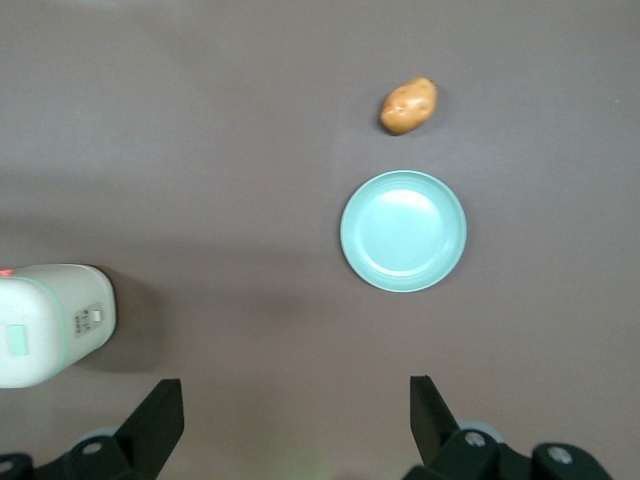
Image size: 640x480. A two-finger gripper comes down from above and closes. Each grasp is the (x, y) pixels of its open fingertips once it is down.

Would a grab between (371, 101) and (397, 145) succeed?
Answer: No

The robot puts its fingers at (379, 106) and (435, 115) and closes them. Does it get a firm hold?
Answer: Yes

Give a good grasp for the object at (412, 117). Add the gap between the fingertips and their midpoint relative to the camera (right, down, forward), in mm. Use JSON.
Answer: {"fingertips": [[395, 83], [421, 132]], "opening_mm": 86, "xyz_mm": [132, -208, 603]}

